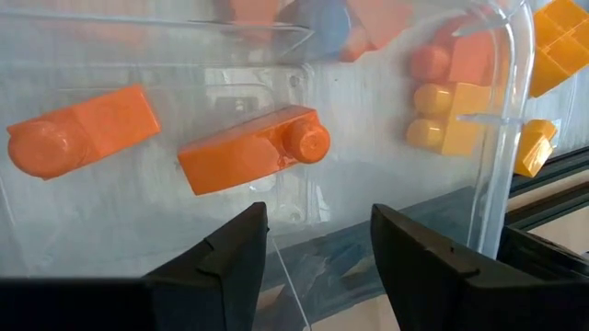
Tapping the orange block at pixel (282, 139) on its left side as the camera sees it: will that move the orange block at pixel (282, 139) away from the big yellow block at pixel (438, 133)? No.
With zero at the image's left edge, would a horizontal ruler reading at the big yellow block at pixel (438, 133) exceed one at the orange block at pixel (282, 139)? Yes.
